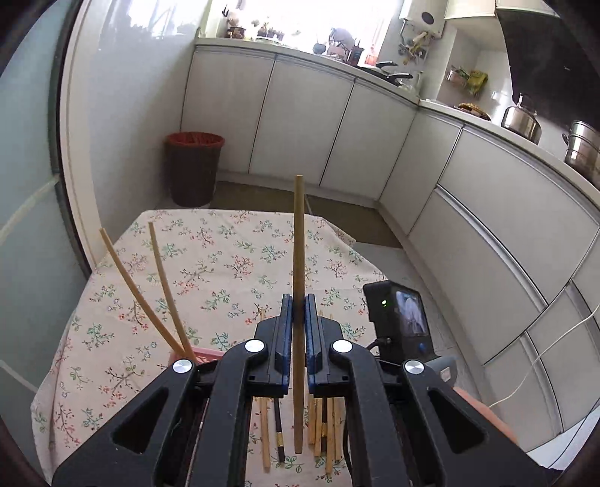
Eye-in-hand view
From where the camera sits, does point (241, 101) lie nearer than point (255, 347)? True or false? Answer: false
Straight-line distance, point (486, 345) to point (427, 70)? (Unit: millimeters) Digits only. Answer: 1816
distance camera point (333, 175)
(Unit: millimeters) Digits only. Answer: 1250
